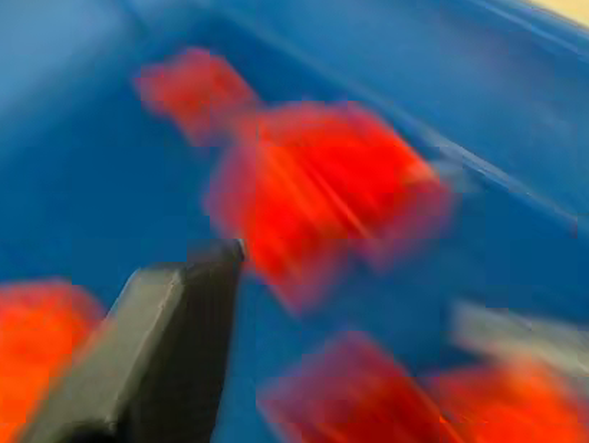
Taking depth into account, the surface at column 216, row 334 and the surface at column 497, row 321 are 9 centimetres apart.
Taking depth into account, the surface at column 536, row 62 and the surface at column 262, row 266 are 9 centimetres apart.
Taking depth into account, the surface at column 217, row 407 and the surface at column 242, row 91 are 16 centimetres apart.
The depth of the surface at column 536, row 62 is 14 centimetres.
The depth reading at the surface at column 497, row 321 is 15 centimetres.
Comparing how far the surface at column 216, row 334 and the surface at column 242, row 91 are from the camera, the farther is the surface at column 242, row 91.
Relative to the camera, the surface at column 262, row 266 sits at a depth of 17 centimetres.
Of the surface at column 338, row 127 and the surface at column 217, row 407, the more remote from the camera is the surface at column 338, row 127.
